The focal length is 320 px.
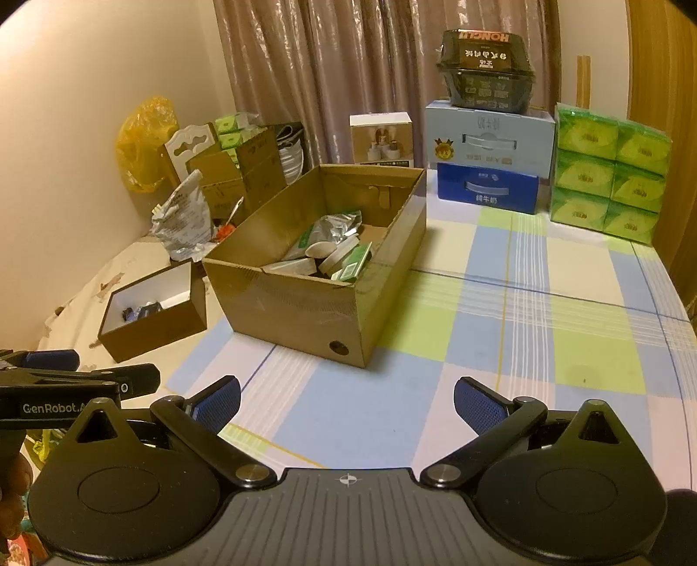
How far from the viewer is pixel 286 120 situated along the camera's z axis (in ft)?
5.593

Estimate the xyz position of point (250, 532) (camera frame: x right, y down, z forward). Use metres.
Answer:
(-0.016, 0.037, 0.041)

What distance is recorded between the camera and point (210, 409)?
0.098m

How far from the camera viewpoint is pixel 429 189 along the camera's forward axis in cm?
74.8

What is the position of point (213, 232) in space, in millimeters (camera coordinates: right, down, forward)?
(-537, -274, 1210)

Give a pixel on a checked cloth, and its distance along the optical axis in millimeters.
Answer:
(523,314), 420 millimeters

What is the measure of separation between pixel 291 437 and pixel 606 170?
2.344 feet

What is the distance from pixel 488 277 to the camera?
0.486m

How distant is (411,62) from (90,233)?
1.767 metres

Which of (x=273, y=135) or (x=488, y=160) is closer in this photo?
(x=488, y=160)

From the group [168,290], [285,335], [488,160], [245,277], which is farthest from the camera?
[168,290]

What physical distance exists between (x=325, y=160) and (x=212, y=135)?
2.155ft

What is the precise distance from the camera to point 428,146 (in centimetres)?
62.9

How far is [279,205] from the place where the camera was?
1.686ft

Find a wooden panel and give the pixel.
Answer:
[670,128]

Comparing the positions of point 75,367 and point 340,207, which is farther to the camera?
point 340,207

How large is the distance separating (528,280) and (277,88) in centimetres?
178.7

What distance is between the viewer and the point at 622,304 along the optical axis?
1.290ft

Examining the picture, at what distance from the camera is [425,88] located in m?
1.305
